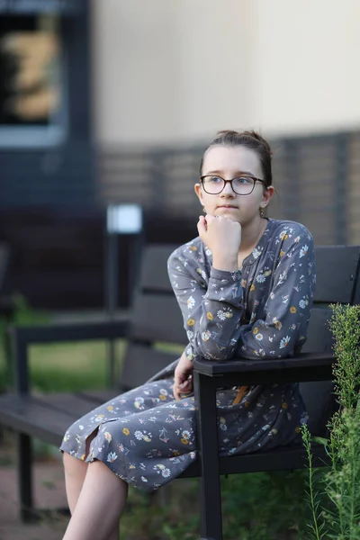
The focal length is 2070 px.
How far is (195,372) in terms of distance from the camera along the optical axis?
5.70 metres

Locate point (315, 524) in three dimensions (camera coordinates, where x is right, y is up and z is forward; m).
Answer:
(0.34, -0.65, 5.27)

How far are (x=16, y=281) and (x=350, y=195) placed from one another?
7.81 metres

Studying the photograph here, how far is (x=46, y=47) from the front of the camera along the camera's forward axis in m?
29.3

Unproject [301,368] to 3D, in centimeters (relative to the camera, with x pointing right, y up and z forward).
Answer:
(34, -28, 583)

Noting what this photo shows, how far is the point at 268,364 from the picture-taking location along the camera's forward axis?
5.64m

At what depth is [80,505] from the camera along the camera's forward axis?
5.47m

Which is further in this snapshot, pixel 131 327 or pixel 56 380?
pixel 56 380

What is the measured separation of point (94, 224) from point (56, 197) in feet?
4.13

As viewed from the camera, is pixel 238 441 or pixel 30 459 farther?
pixel 30 459

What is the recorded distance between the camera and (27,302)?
24328 millimetres

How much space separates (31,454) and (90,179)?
18.1 m

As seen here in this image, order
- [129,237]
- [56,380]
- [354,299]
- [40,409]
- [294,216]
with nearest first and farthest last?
[354,299] < [40,409] < [56,380] < [294,216] < [129,237]

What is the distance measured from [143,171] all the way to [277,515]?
20.0 m

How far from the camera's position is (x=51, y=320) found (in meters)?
17.1

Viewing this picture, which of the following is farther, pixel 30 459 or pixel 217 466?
pixel 30 459

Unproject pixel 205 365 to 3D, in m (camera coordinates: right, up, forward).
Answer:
(0.07, -0.26, 5.54)

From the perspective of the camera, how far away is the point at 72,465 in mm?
5957

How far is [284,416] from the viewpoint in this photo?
6.09m

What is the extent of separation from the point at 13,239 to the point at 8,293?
6.41ft

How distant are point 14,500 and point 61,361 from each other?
9008mm

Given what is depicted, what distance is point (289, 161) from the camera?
19.7m

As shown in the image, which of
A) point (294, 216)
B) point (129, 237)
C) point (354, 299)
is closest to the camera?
point (354, 299)
